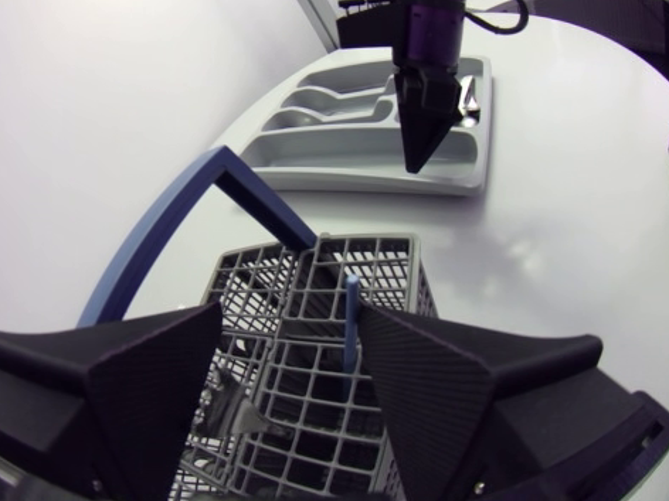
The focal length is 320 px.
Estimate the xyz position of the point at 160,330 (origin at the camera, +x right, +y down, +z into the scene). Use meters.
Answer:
(-0.037, 0.018, 0.060)

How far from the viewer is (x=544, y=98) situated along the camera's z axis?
13.30 inches

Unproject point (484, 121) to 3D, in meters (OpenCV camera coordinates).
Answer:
(0.178, -0.144, 0.322)

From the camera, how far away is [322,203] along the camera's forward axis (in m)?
0.409

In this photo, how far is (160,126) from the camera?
0.607m

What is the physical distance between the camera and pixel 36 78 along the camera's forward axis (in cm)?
33.9

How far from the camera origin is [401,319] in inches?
3.23

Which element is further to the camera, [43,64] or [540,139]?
[43,64]

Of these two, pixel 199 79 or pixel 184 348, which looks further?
pixel 199 79

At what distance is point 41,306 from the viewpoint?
0.418 metres

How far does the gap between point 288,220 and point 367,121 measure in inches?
12.84

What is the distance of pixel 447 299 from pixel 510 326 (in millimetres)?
63

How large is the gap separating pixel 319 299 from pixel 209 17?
2.826 feet

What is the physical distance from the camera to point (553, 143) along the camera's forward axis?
298mm

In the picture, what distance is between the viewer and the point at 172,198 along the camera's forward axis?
0.108 meters

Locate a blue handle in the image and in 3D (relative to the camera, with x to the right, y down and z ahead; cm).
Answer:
[175,221], at (-5.9, -1.0, 10.8)

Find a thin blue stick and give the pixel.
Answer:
[353, 321]

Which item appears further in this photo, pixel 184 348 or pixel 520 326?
pixel 520 326

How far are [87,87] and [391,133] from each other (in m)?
0.597
